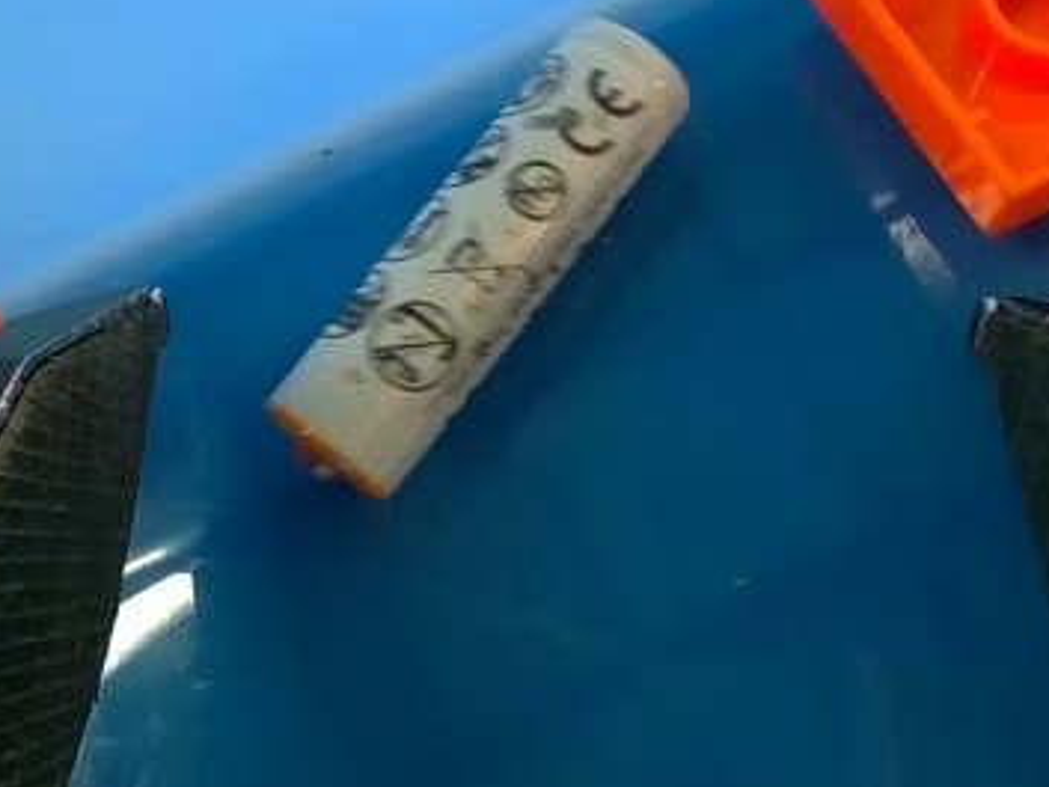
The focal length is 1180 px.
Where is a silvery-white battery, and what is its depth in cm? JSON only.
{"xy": [426, 322], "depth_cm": 11.0}
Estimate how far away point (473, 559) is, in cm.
11.1
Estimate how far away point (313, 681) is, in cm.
10.8
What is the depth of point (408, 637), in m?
0.109
